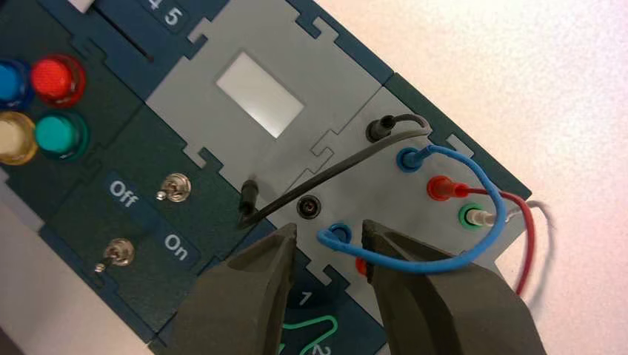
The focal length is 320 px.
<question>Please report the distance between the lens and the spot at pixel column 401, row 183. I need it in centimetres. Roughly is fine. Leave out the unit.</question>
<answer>17</answer>
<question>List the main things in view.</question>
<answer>A grey and dark puzzle-like panel with coloured buttons, toggle switches, sockets and plugged cables, plus two dark gripper fingers on a pale surface.</answer>
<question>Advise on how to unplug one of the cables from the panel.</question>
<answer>Grip the plug, not the wire.</answer>
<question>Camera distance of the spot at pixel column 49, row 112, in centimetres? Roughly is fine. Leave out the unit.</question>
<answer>19</answer>
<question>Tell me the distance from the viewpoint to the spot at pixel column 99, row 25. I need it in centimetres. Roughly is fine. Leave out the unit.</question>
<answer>19</answer>
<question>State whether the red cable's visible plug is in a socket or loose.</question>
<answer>Plugged into a socket</answer>
